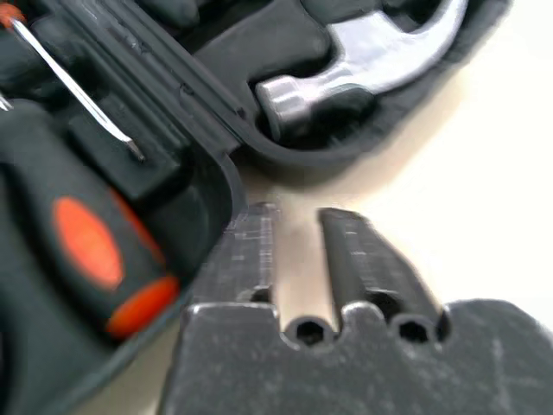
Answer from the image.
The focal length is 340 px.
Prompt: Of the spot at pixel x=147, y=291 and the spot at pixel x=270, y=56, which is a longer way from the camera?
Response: The spot at pixel x=270, y=56 is further.

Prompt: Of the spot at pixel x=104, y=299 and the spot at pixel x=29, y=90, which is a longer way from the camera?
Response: The spot at pixel x=29, y=90 is further.

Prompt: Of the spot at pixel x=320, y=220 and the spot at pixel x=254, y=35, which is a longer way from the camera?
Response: The spot at pixel x=254, y=35 is further.

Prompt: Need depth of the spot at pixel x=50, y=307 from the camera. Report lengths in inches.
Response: 4.0 inches from the camera.

